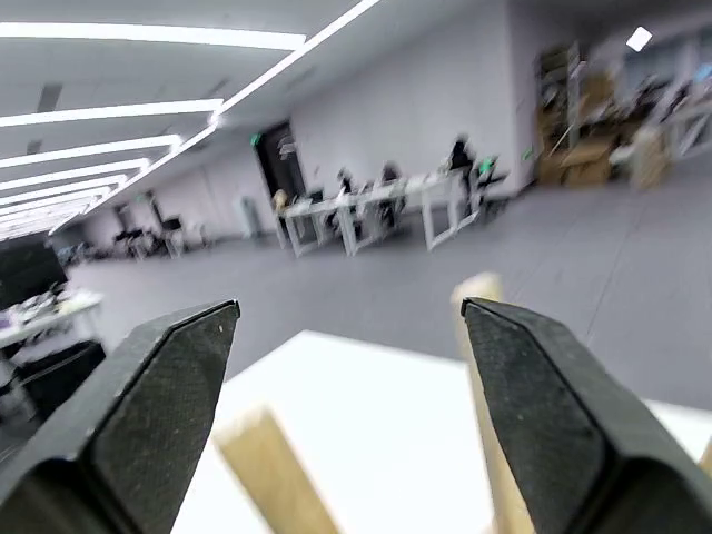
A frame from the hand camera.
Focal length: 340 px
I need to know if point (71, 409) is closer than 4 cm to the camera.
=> No.
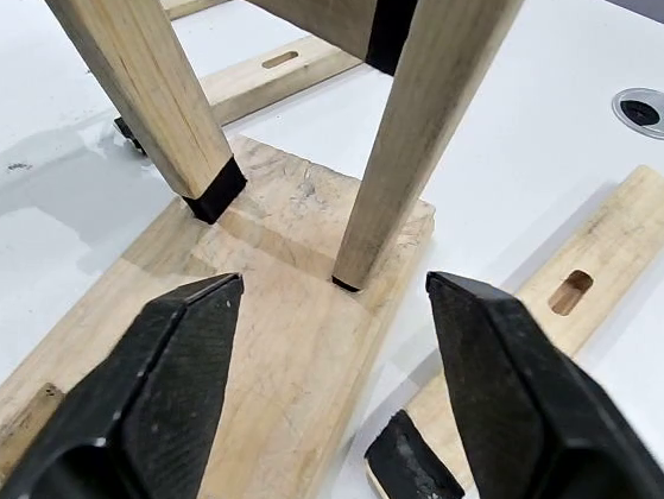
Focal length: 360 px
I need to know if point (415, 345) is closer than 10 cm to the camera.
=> No.
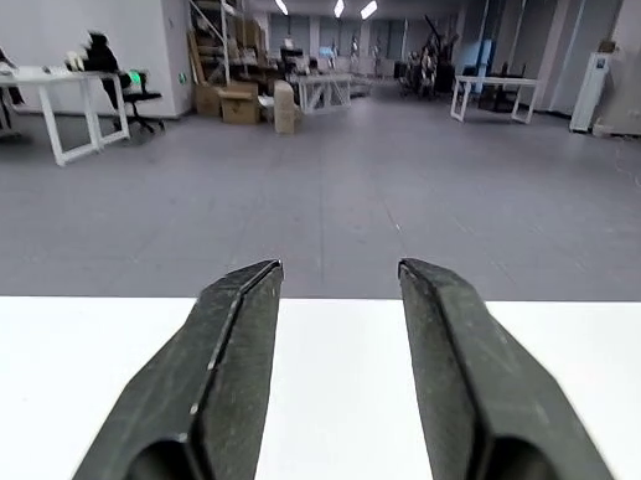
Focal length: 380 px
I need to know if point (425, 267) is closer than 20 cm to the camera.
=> Yes.
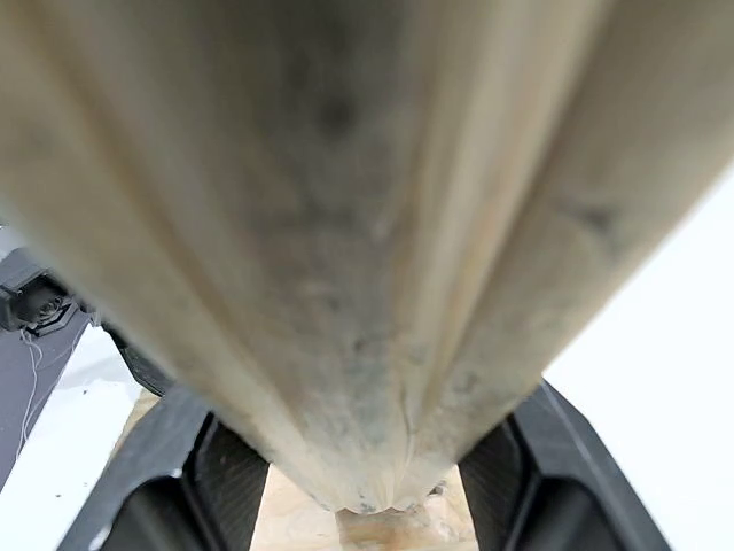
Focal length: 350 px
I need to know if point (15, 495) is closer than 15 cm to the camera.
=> No.
